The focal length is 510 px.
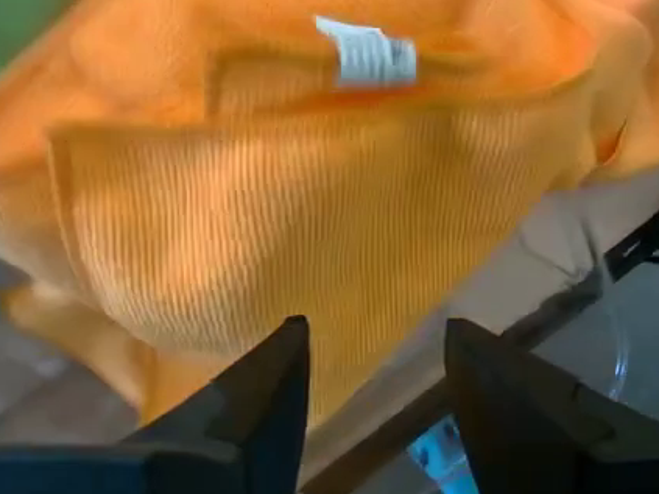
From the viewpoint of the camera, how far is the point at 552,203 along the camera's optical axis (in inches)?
12.04

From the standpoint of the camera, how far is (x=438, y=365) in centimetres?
29.9

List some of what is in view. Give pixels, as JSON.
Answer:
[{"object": "white tag", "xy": [365, 55]}, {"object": "clear basket", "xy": [578, 332]}, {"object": "orange towel", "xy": [298, 200]}]

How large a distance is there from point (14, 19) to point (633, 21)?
27.9cm

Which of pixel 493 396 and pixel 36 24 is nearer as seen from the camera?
pixel 493 396

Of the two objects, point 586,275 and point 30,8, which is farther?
point 586,275

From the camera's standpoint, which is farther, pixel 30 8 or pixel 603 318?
pixel 603 318

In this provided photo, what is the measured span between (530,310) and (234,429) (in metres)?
0.282

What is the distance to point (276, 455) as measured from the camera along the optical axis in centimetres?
7.3

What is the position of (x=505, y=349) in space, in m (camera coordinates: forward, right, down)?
(0.087, 0.031, 0.018)

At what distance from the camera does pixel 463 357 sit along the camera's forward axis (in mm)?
93

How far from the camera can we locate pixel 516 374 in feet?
0.252

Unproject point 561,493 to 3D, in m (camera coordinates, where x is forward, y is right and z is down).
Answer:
(0.061, 0.029, 0.030)

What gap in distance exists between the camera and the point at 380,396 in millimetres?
288

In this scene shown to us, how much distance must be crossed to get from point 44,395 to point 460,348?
0.229 m

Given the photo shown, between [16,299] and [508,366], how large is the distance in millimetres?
217

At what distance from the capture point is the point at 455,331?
0.099m

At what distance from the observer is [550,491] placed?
0.064m
